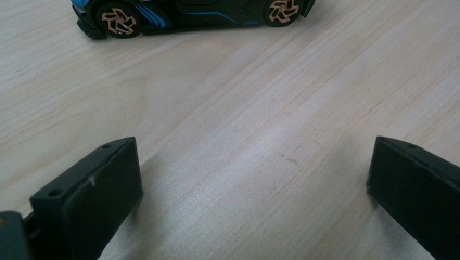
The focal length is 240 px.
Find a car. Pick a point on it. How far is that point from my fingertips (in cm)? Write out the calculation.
Where the fingertips would meet: at (250, 145), depth ≈ 11.4 cm
Car: at (118, 18), depth ≈ 12.5 cm
Forward = object depth - fingertip depth = 12.5 - 11.4 = 1.1 cm
Right of the fingertips ≈ -6.9 cm
Down from the fingertips ≈ -6.7 cm
Straight-line distance = √(forward² + right² + down²) = √(1.1² + (-6.9)² + (-6.7)²) = 9.7 cm
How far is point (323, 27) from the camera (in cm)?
14.0
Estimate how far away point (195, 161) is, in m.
0.102
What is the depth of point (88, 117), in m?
0.112
